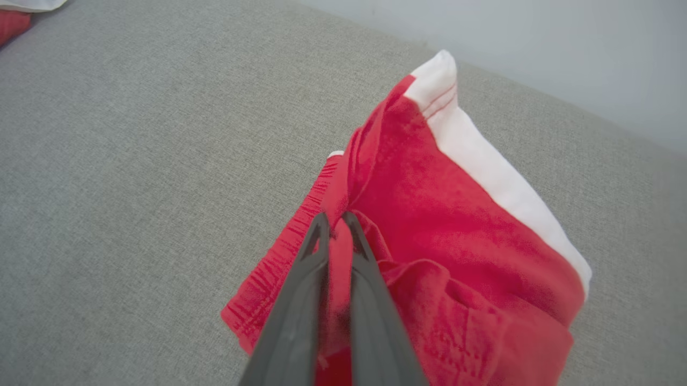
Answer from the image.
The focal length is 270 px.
How much larger is the depth of the spot at <60, 43> than that of the spot at <181, 332>? Answer: ~9.7 cm
How much larger is the depth of the spot at <469, 24> than that of the spot at <164, 76>? Answer: ~13.5 cm
How much larger is the depth of the spot at <550, 45> than that of the spot at <158, 113>? Answer: ~12.3 cm
